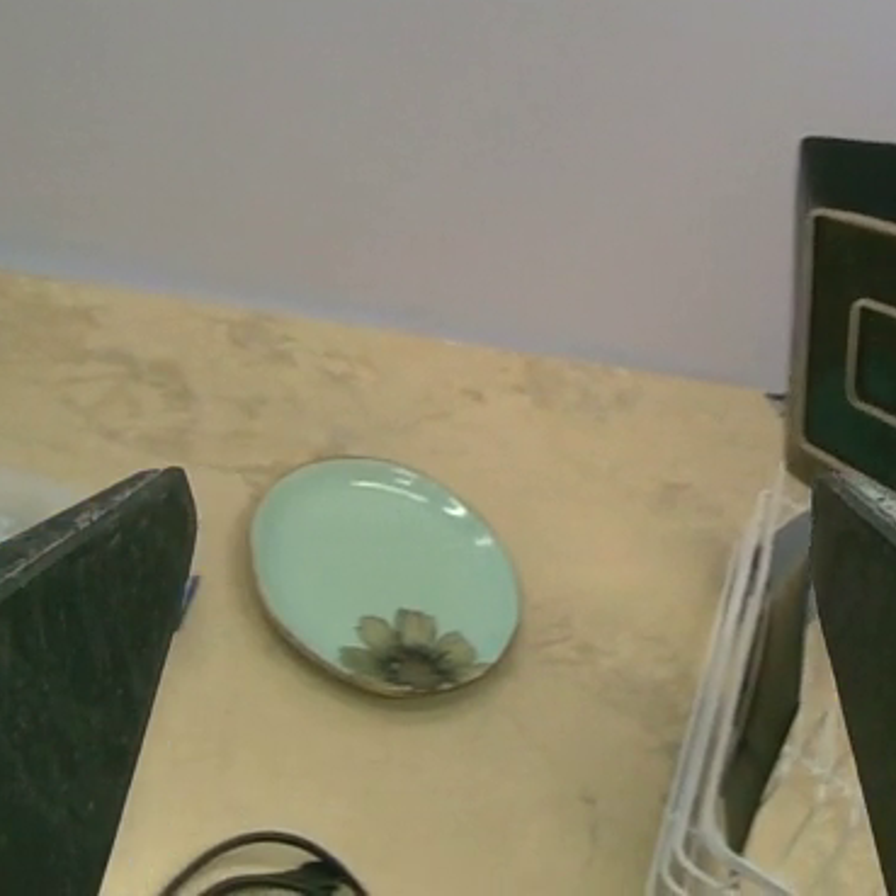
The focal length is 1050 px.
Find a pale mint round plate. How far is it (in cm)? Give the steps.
Pixel: (384, 576)
Opposite edges: (273, 485), (490, 669)
Size in pixels = √((490 - 273)² + (669 - 485)²) = 285 px
Physical size ≈ 19.9 cm
Distance from the camera = focal length · physical size / size in pixels = 1050 · 19.9 / 285 = 73.3 cm
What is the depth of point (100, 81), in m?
0.74
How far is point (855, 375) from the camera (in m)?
0.53
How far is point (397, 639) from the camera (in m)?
0.70
